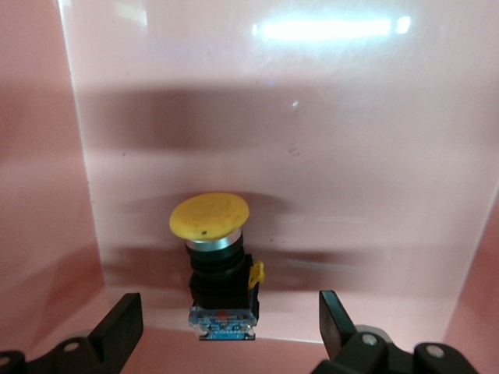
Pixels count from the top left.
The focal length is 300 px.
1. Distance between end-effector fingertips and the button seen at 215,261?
About 1.2 inches.
